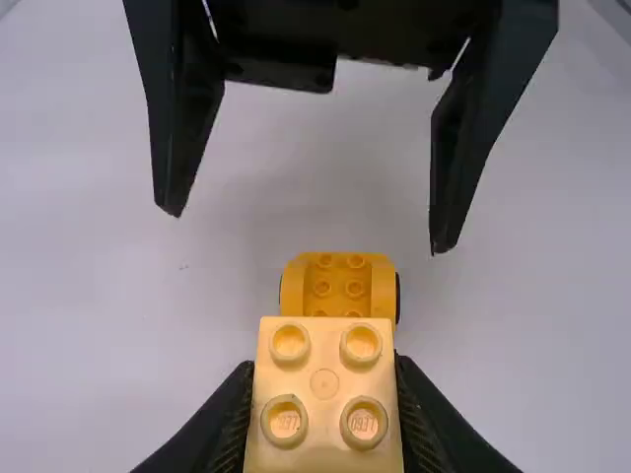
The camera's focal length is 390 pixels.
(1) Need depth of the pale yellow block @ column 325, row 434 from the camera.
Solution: approximately 7.7 cm
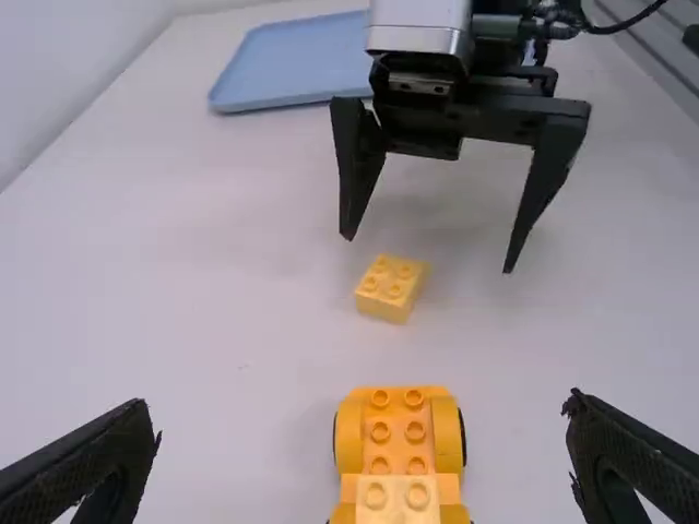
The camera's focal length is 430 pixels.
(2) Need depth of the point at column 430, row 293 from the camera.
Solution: approximately 27.8 cm
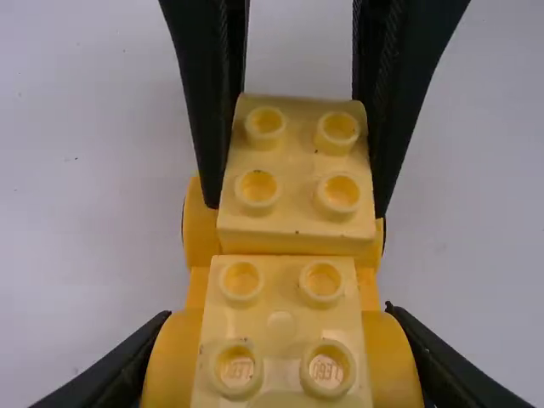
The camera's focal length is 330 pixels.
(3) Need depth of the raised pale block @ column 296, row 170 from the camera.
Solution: approximately 7.2 cm
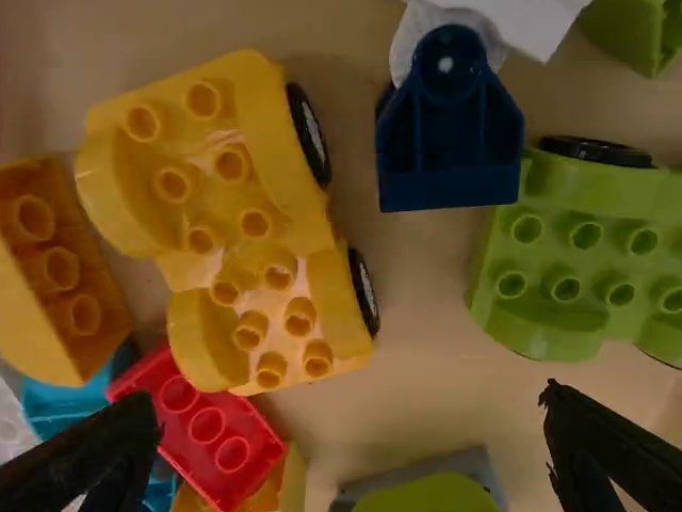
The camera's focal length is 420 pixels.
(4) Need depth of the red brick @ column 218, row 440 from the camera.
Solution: approximately 15.2 cm
